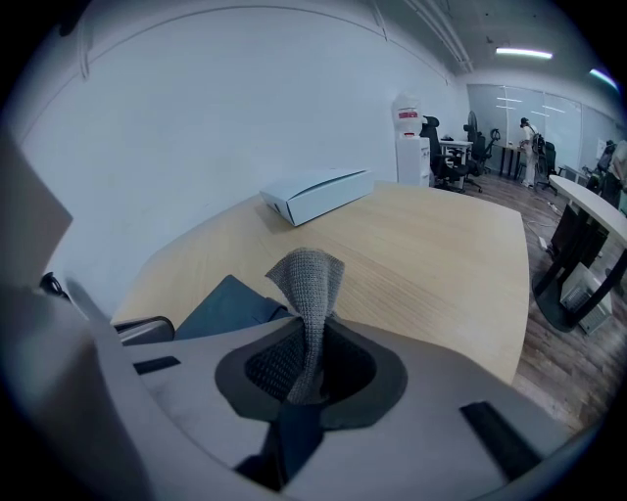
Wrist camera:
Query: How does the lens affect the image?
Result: Fisheye distortion with dark corners.
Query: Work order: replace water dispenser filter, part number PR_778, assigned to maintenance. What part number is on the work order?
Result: The part number on the work order is PR_778.
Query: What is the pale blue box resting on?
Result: The pale blue box is on a light wooden table.
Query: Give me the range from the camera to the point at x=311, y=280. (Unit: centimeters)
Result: 10.6cm from the camera.
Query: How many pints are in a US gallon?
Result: There are eight US pints in a US gallon.
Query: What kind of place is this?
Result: It looks like an office or workspace with desks and chairs.
